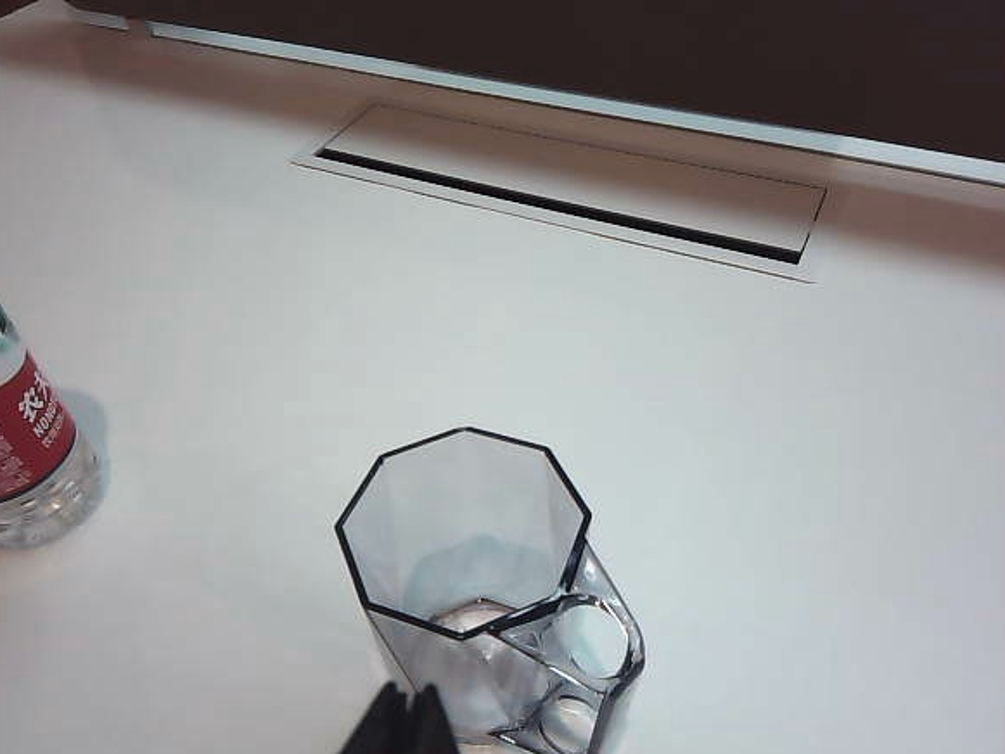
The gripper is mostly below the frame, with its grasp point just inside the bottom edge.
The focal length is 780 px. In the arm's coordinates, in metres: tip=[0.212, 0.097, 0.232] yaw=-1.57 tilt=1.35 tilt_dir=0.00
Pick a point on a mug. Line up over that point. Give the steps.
Mug: at (480, 580)
Where the gripper would land: below the picture
Error right in the picture ≈ -0.001 m
Error up in the picture ≈ 0.146 m
Picture right, in the arm's axes = (cos(yaw), sin(yaw)) = (cos(-1.57), sin(-1.57)) = (0.001, -1.000)
Picture up, in the arm's axes = (-sin(yaw), cos(yaw)) = (1.000, 0.001)
Move = error right * picture right + error up * picture up = -0.001 * (0.001, -1.000) + 0.146 * (1.000, 0.001) = (0.146, 0.001) m
Goal = tip + move = (0.212, 0.097) + (0.146, 0.001) = (0.358, 0.098) m
Length of the move = sqrt(0.146^2 + 0.001^2) = 0.146 m
Already lined up (within 0.02 m)? 0.146 >= 0.02, so no
